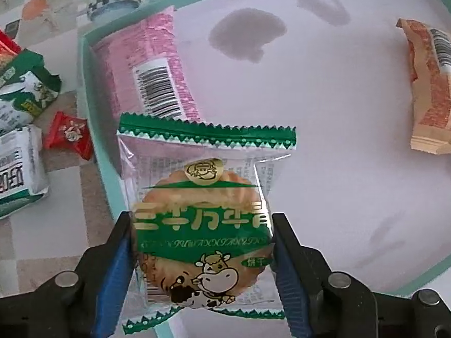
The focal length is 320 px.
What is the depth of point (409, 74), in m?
0.192
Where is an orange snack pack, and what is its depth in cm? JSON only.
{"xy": [445, 111], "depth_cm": 14.5}
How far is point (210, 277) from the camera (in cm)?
9.7
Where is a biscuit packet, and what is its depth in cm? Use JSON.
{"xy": [197, 183], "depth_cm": 10.5}
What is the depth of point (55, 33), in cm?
25.2
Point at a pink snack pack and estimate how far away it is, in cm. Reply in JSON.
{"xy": [140, 60], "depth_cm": 17.6}
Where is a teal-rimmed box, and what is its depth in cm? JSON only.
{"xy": [106, 148], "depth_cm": 18.3}
